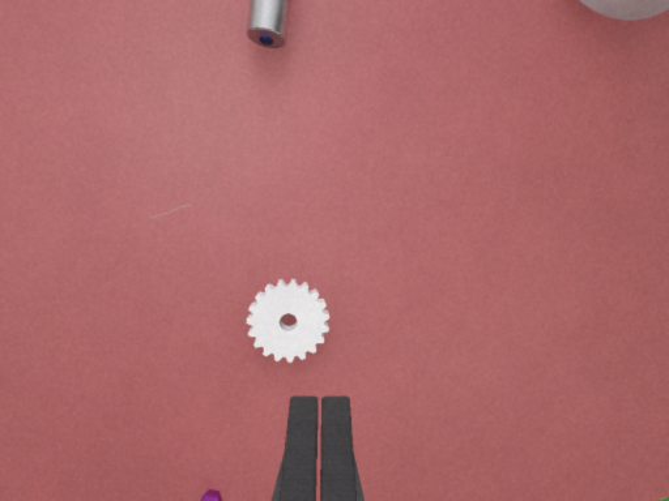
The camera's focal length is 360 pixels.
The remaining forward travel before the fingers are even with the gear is seven centimetres.
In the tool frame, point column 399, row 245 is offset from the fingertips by four centimetres to the right, zero centimetres up and ten centimetres forward.
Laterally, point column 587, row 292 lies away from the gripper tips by fifteen centimetres to the right.
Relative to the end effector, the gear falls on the left.
